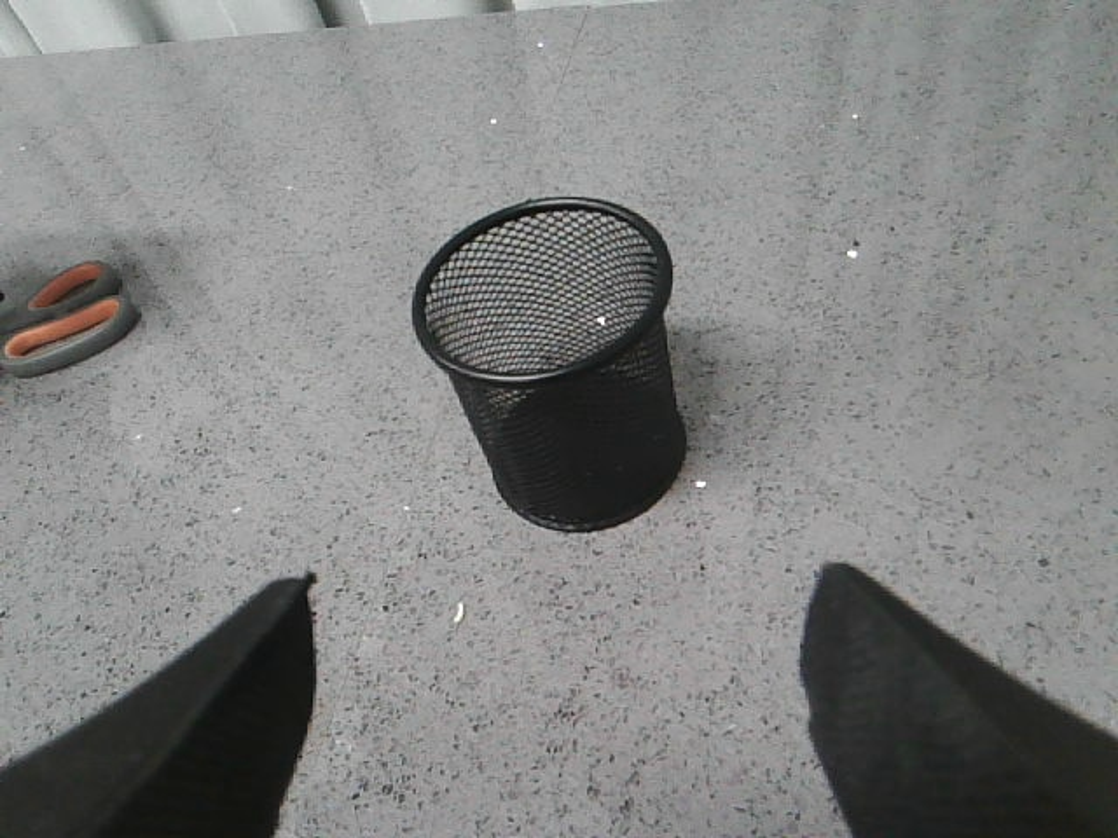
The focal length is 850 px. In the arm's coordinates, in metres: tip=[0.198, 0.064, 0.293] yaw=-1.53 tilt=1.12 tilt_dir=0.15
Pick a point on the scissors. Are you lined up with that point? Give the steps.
Scissors: pixel (79, 313)
Going straight down, the gripper lands: below the image
Offset right in the image ≈ -0.297 m
Offset up in the image ≈ 0.301 m
Image right, in the arm's axes = (cos(yaw), sin(yaw)) = (cos(-1.53), sin(-1.53)) = (0.041, -0.999)
Image up, in the arm's axes = (-sin(yaw), cos(yaw)) = (0.999, 0.041)
Move = offset right × image right + offset up × image up = -0.297 × (0.041, -0.999) + 0.301 × (0.999, 0.041) = (0.289, 0.309) m
Goal = tip + move = (0.198, 0.064) + (0.289, 0.309) = (0.487, 0.373) m
Distance to move = √(0.289² + 0.309²) = 0.423 m
Lined up (within 0.02 m)? 0.423 ≥ 0.02, so no
